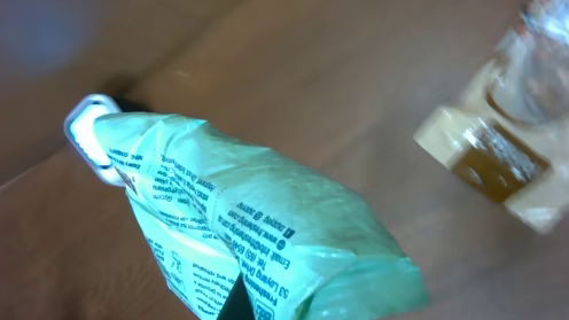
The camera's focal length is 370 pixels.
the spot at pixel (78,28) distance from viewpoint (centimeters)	44.5
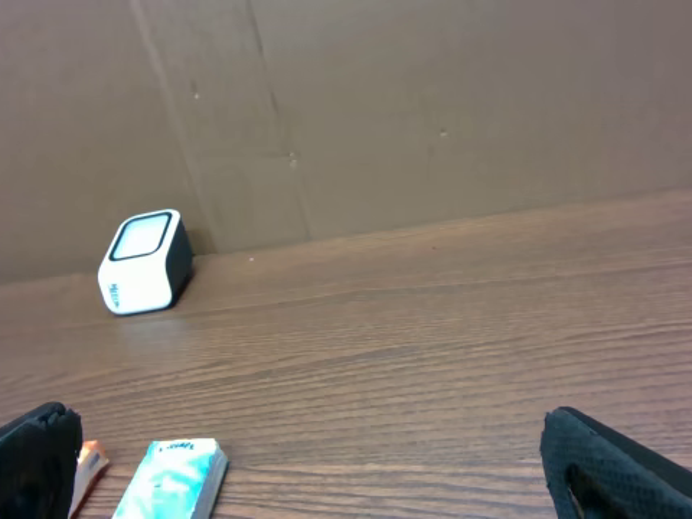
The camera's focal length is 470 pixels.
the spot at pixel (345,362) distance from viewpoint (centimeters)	40.2
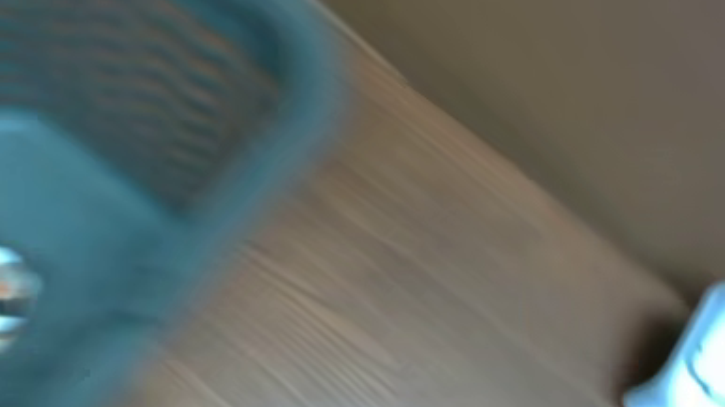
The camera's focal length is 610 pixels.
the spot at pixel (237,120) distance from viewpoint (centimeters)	34.5
